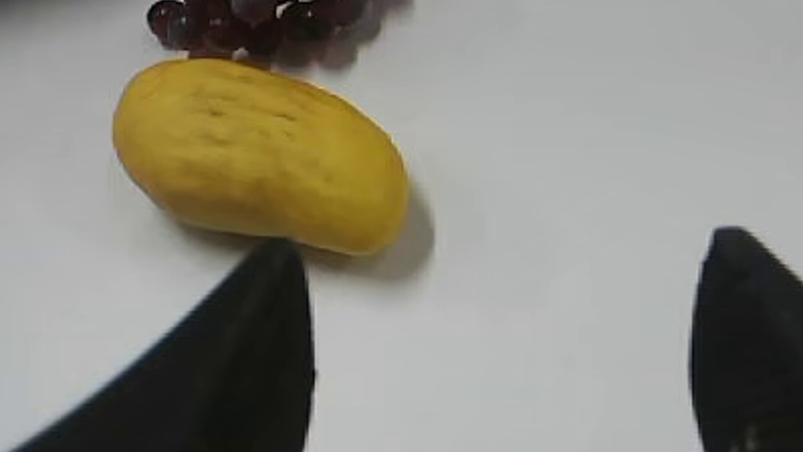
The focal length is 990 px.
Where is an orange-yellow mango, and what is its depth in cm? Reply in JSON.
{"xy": [257, 152], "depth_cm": 33.4}
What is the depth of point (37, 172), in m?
0.39
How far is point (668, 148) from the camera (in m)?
0.40
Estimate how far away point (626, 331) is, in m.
0.35
